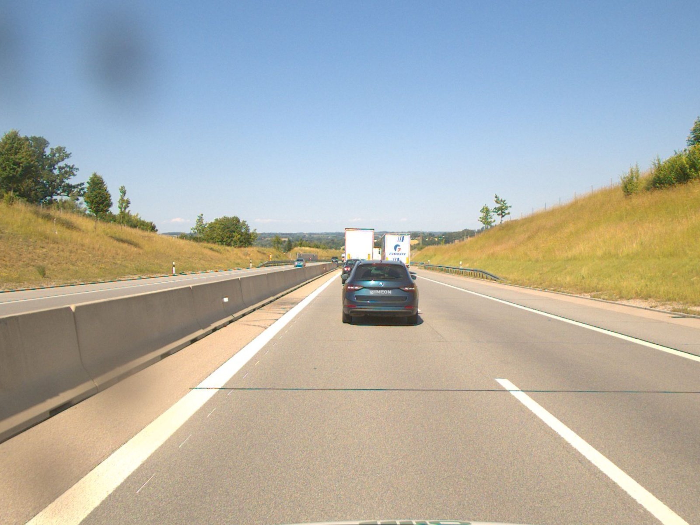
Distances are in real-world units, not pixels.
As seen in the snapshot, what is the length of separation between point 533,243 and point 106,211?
39.8m

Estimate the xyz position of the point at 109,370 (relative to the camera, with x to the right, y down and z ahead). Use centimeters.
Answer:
(-299, 128, 893)

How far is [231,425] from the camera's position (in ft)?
21.2

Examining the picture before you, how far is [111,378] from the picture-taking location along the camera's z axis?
8.89 metres

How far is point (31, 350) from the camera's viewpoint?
723 centimetres

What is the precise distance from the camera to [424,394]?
7796 millimetres

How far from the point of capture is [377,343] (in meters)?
12.6

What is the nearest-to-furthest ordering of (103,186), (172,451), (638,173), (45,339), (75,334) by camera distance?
(172,451)
(45,339)
(75,334)
(638,173)
(103,186)

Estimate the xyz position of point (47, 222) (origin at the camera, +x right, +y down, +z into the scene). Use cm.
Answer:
(-2579, -330, 6142)

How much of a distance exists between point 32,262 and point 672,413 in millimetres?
45625

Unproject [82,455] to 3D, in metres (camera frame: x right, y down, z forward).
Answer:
(-2.03, 1.40, 5.47)

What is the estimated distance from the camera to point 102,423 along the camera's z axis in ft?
22.0

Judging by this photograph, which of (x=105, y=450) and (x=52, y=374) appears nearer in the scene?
(x=105, y=450)

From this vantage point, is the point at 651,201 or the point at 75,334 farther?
the point at 651,201

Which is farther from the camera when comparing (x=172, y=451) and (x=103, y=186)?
(x=103, y=186)

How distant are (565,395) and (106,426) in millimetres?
4815

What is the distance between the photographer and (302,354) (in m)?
11.3

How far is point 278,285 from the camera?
2933cm

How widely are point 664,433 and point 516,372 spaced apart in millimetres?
3423

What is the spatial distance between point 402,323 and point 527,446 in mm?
10637

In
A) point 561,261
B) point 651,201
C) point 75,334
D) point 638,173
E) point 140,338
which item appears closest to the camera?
point 75,334

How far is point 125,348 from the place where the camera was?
9.90m

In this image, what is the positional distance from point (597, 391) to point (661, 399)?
767 mm
